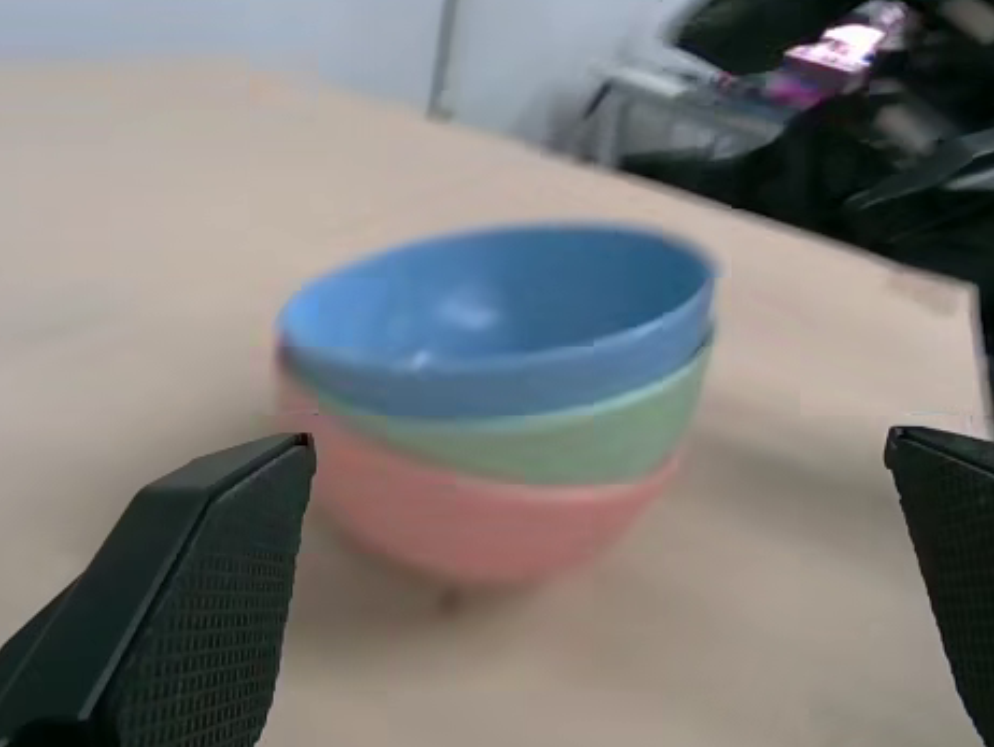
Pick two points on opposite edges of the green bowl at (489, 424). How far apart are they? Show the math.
True span ~ 9.7 cm
Edges: (362, 434), (692, 409)
Span in pixels = sqrt((692 - 362)**2 + (434 - 409)**2) = 331 px
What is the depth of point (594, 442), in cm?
22.5
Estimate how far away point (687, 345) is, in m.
0.240
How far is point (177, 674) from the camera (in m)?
0.065
